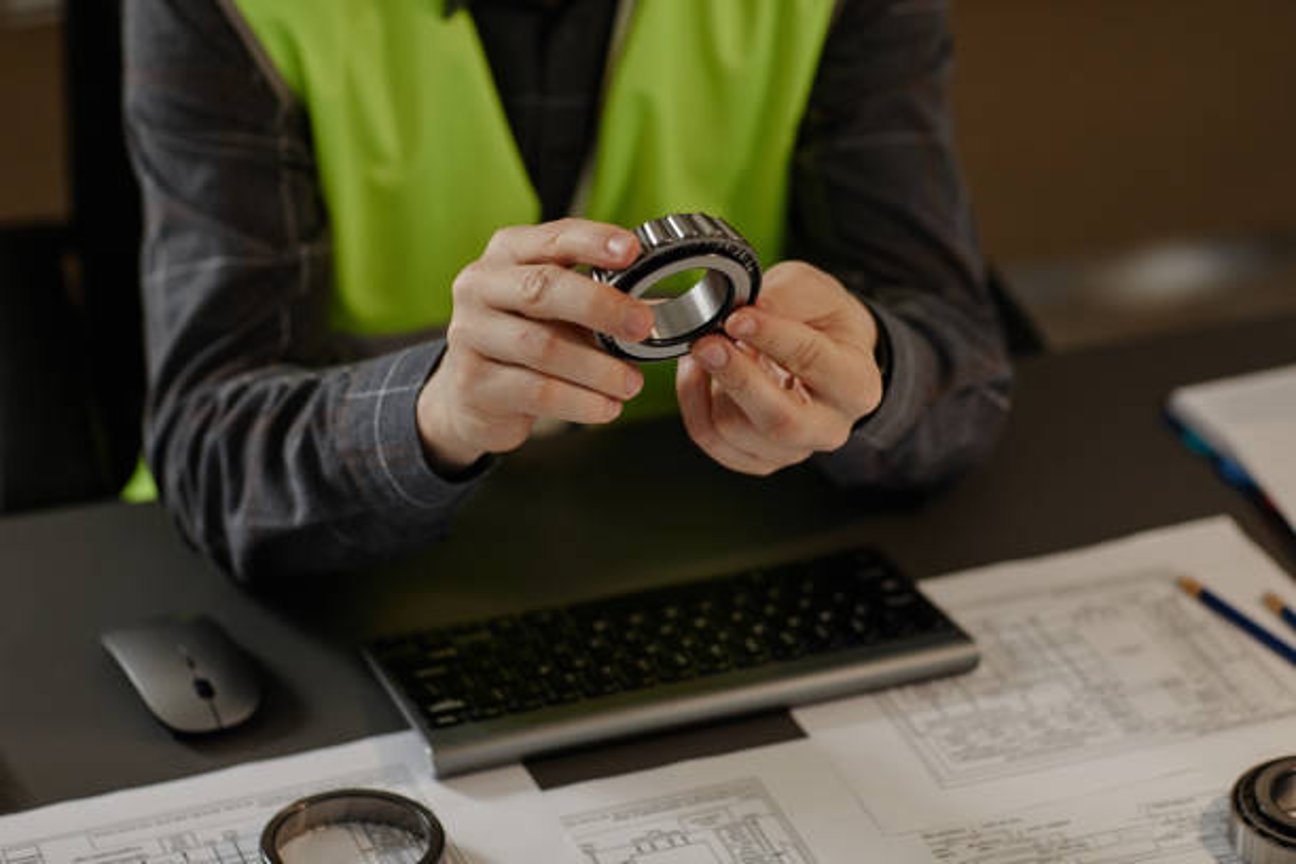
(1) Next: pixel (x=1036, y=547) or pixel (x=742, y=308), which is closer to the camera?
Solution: pixel (x=742, y=308)
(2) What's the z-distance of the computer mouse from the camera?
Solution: approx. 1.38 meters
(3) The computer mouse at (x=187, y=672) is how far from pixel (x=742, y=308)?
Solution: approx. 0.32 meters
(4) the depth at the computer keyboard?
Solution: approx. 1.39 meters
